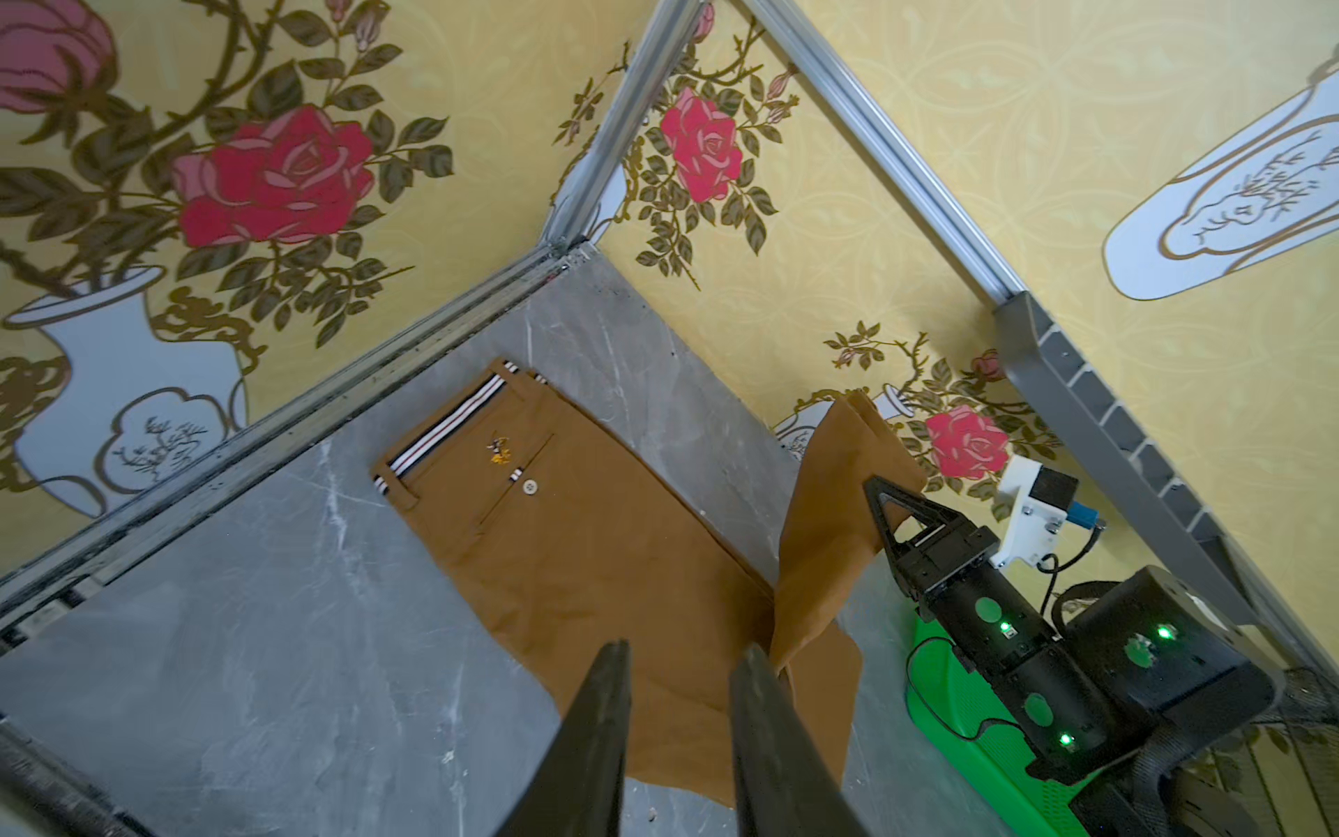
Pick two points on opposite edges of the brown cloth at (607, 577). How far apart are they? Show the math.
Real size ≈ 25.3 cm
Edge pixels: (524, 664), (681, 501)
Size in the image = √((681 − 524)² + (664 − 501)²) = 226 px
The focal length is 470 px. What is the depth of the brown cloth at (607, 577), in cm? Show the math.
Distance from the camera = focal length × real size / size in the image = 470 × 25.3 / 226 = 52.6 cm
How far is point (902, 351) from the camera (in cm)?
65.8
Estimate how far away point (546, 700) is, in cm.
46.0
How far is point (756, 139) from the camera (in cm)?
59.3
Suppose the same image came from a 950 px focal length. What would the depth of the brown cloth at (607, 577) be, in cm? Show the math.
Distance from the camera = focal length × real size / size in the image = 950 × 25.3 / 226 = 106.3 cm
